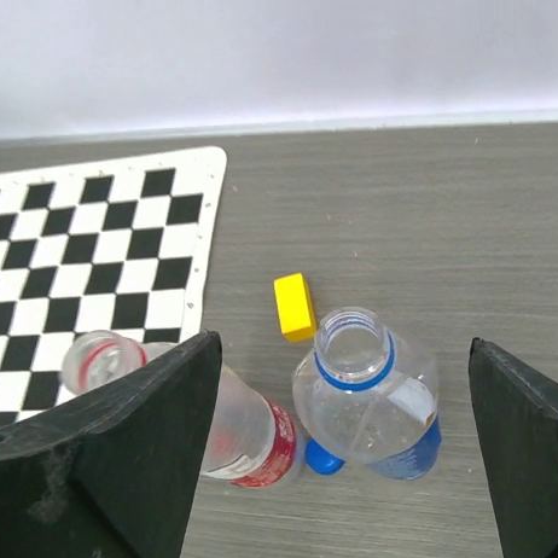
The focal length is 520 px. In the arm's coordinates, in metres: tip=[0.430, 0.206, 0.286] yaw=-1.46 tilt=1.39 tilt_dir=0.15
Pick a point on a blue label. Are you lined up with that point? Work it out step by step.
Blue label: pixel (407, 464)
Spot straight below the gripper: (394, 438)
Error right in the picture ≈ 0.001 m
Error up in the picture ≈ -0.003 m
Picture right, in the arm's axes = (cos(yaw), sin(yaw)) = (cos(-1.46), sin(-1.46)) = (0.111, -0.994)
Picture up, in the arm's axes = (-sin(yaw), cos(yaw)) = (0.994, 0.111)
Move = error right · picture right + error up · picture up = 0.001 · (0.111, -0.994) + (-0.003) · (0.994, 0.111) = (-0.003, -0.001) m
New position = tip + move = (0.430, 0.206) + (-0.003, -0.001) = (0.427, 0.205) m
Length of the move = √((-0.003)² + (-0.001)²) = 0.003 m
Lined up (within 0.02 m)? 0.003 < 0.02, so yes
